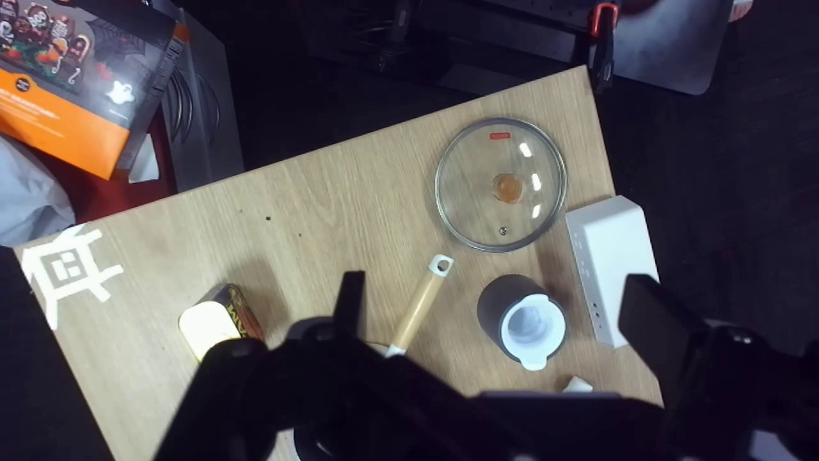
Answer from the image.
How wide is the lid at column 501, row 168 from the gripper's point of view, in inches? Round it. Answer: ~7 inches
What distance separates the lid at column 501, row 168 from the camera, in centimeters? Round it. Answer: ~61 centimeters
